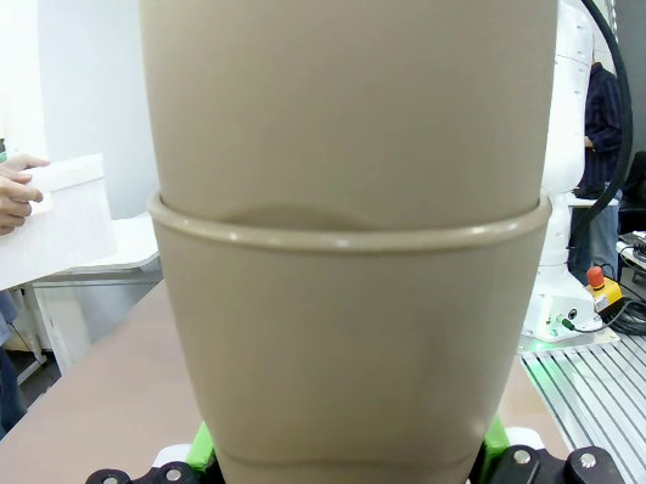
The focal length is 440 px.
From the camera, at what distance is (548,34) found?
0.177 ft

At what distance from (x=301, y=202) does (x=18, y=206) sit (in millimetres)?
533

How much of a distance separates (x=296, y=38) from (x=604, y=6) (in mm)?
4605

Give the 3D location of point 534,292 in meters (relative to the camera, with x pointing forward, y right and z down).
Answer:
(0.791, 0.416, 0.094)

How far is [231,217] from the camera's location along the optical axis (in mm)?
59

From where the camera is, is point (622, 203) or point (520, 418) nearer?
point (520, 418)

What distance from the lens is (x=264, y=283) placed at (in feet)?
0.20

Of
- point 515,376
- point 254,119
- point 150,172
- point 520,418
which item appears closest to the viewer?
point 254,119

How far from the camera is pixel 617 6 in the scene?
297.2cm

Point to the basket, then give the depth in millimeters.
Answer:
(37,228), 494 millimeters

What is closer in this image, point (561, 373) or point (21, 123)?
point (561, 373)

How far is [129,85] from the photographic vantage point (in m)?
2.48

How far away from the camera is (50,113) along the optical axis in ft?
5.65

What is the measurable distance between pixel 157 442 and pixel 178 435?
0.02 metres

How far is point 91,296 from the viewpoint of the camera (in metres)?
1.95

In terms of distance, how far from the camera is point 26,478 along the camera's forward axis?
0.32m

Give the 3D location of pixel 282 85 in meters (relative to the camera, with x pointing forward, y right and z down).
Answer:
(0.050, -0.005, -0.019)

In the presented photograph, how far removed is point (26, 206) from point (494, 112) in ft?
1.82
